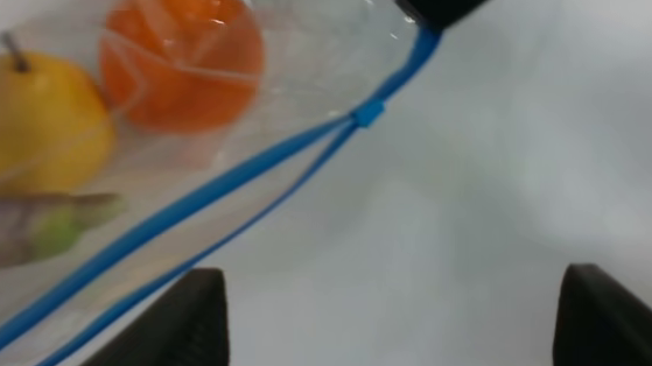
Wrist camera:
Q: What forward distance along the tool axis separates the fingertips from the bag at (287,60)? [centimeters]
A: 25 cm
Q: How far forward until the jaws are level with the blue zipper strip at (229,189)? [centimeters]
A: 19 cm
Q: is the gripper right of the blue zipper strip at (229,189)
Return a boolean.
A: true
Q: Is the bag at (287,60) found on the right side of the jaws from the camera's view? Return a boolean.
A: false
